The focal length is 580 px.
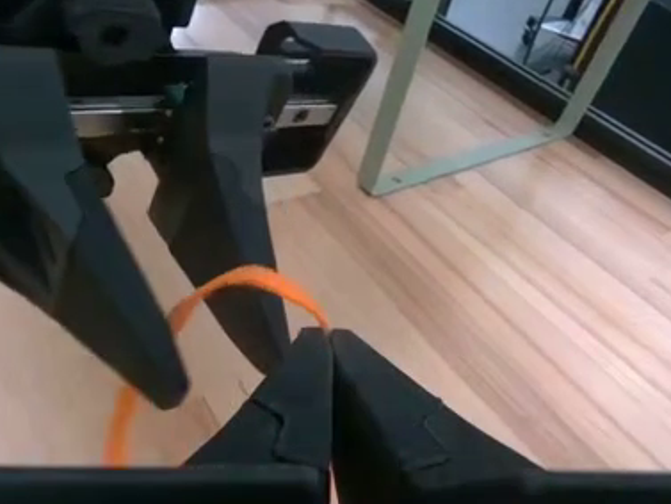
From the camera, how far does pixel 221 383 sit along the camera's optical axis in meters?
0.228

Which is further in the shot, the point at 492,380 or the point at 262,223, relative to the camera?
the point at 492,380

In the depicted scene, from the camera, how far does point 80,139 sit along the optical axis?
0.154m

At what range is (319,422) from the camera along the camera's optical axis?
6.8 centimetres

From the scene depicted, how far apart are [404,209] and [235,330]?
22.7cm

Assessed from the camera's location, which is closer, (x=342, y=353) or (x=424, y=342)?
(x=342, y=353)

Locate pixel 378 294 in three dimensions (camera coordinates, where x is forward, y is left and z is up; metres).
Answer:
(0.291, -0.021, -0.021)

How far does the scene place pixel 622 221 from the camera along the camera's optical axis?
40.4 centimetres

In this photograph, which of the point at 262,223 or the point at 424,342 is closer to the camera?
the point at 262,223

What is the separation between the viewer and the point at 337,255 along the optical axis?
1.000 ft

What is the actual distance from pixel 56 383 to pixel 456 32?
480mm

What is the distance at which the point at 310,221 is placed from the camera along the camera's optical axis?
1.048 ft

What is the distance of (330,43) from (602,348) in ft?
0.716

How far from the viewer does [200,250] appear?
0.151 metres

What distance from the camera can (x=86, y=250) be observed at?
11.0 centimetres

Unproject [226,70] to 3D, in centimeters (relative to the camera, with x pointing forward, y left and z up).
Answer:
(14.5, 2.8, 4.6)

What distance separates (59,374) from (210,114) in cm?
13.0
